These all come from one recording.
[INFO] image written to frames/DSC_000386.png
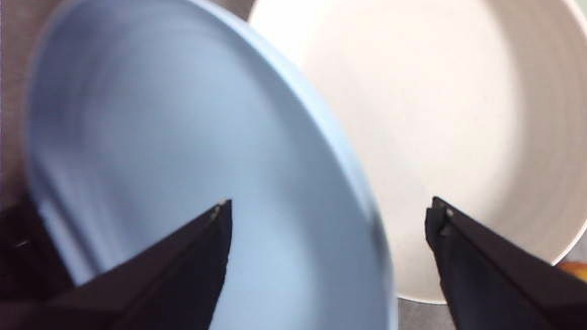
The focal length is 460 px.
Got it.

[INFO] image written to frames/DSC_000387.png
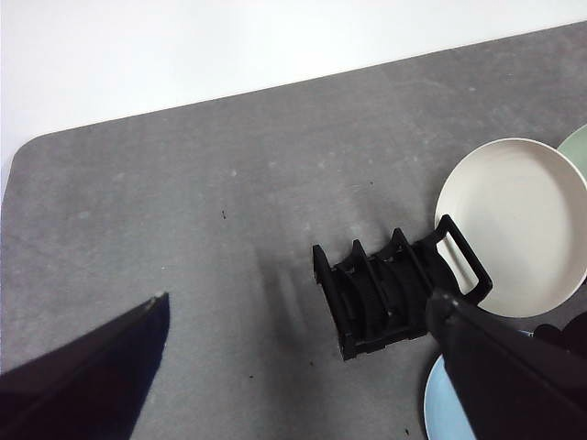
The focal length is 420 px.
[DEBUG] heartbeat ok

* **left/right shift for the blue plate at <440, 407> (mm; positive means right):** +154
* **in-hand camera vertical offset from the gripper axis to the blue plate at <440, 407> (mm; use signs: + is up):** -281
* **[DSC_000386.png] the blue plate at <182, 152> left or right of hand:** left
